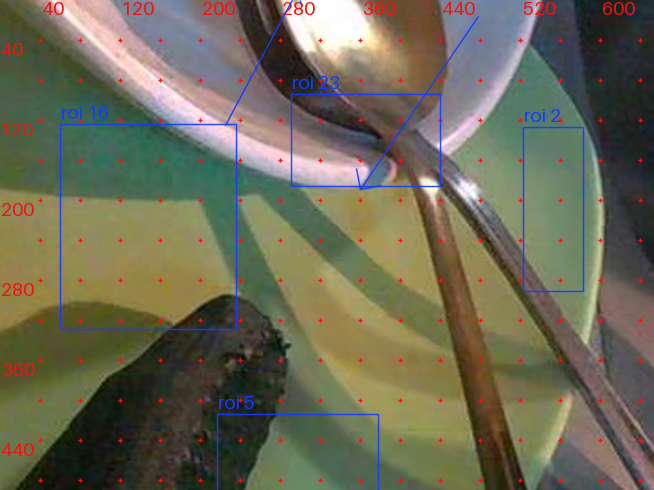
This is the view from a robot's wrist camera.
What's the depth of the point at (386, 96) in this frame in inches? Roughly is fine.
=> Approximately 5 inches
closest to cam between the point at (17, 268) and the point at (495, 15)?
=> The point at (17, 268)
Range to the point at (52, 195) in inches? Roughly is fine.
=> Approximately 4 inches
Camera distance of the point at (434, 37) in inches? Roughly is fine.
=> Approximately 6 inches
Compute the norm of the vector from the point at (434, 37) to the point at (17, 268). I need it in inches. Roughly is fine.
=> Approximately 4 inches
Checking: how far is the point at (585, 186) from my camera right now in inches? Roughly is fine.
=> Approximately 6 inches
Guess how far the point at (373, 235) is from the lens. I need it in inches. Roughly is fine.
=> Approximately 5 inches
